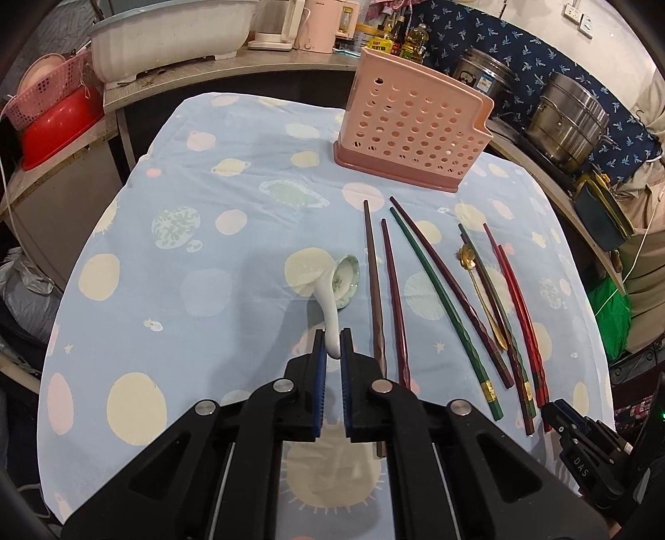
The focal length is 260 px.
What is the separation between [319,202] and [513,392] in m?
0.269

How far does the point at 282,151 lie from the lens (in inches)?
11.27

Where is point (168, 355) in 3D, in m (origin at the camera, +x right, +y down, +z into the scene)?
(-0.114, 0.059, 0.144)

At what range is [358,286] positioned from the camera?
206 mm

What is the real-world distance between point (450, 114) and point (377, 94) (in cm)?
8.4

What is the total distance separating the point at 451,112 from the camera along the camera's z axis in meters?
0.219

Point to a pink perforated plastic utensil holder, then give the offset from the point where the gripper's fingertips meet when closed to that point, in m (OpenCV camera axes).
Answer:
[409, 125], offset (0.085, -0.194, 0.110)

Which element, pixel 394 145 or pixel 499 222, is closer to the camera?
pixel 394 145

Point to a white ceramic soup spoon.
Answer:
(337, 287)

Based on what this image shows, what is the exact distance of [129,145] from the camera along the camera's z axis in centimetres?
35.5

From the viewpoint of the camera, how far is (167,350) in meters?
0.146

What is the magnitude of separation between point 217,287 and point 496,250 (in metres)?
0.310

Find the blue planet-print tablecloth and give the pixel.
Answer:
(199,233)

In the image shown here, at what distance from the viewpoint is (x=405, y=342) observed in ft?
0.600

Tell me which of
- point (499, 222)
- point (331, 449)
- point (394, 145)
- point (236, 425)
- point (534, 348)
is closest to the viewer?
point (236, 425)

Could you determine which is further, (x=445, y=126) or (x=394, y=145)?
(x=394, y=145)

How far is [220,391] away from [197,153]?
0.270 meters

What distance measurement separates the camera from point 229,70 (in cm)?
36.3

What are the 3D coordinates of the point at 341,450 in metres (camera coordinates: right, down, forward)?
(0.005, 0.115, 0.133)

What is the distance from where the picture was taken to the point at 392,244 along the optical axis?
0.798 feet
